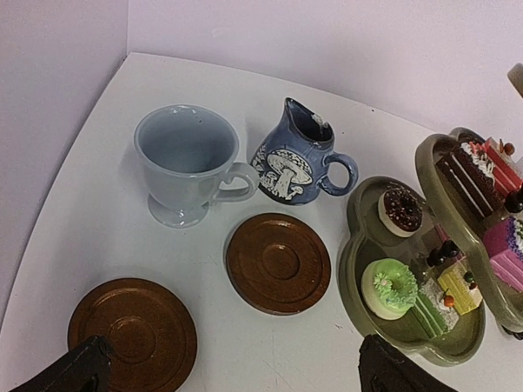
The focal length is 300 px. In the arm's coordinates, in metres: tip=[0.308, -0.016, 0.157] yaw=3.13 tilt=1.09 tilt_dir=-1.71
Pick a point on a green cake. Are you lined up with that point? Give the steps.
Green cake: at (437, 317)
Where the gripper would land if lowered vertically: (191, 376)
Error right in the picture: about 0.261 m
Error up in the picture: about 0.040 m
Picture right, in the arm's axes = (cos(yaw), sin(yaw)) = (cos(3.13), sin(3.13)) = (-1.000, 0.012)
Picture up, in the arm's axes = (-sin(yaw), cos(yaw)) = (-0.012, -1.000)
Move = error right * picture right + error up * picture up = 0.261 * (-1.000, 0.012) + 0.040 * (-0.012, -1.000) = (-0.261, -0.037) m
New position = tip + move = (0.308, -0.016) + (-0.261, -0.037) = (0.047, -0.053) m
Distance to move = sqrt((-0.261)^2 + (-0.037)^2) = 0.264 m
Lined up (within 0.02 m)? 0.264 >= 0.02, so no
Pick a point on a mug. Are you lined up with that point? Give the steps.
Mug: at (186, 143)
Where the gripper would land if lowered vertically: (191, 376)
Error right in the picture: about -0.026 m
Error up in the picture: about 0.198 m
Picture right, in the arm's axes = (cos(yaw), sin(yaw)) = (cos(3.13), sin(3.13)) = (-1.000, 0.012)
Picture up, in the arm's axes = (-sin(yaw), cos(yaw)) = (-0.012, -1.000)
Move = error right * picture right + error up * picture up = -0.026 * (-1.000, 0.012) + 0.198 * (-0.012, -1.000) = (0.024, -0.198) m
New position = tip + move = (0.308, -0.016) + (0.024, -0.198) = (0.332, -0.214) m
Distance to move = sqrt(0.024^2 + (-0.198)^2) = 0.199 m
Lined up (within 0.02 m)? 0.199 >= 0.02, so no
